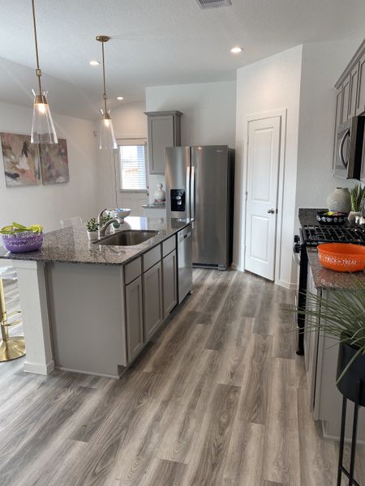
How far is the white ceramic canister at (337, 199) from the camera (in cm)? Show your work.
Opposite edges: (339, 187), (339, 212)
Actual size ≈ 26.0 cm
Apparent size = 212 - 187 = 25 px
Focal length ≈ 360 px
Distance from the camera = focal length × actual size / apparent size = 360 × 26.0 / 25 = 374.4 cm
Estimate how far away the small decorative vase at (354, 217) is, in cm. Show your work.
Opposite edges: (347, 217), (362, 217)
Actual size ≈ 13.3 cm
Apparent size = 362 - 347 = 15 px
Distance from the camera = focal length × actual size / apparent size = 360 × 13.3 / 15 = 319.2 cm
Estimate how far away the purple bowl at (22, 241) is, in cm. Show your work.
Opposite edges: (3, 245), (43, 241)
Actual size ≈ 29.2 cm
Apparent size = √((43 - 3)² + (245 - 241)²) = 40 px
Distance from the camera = focal length × actual size / apparent size = 360 × 29.2 / 40 = 262.8 cm
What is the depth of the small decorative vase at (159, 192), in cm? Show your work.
Opposite edges: (160, 182), (160, 202)
Actual size ≈ 34.6 cm
Apparent size = 202 - 182 = 20 px
Distance from the camera = focal length × actual size / apparent size = 360 × 34.6 / 20 = 622.8 cm
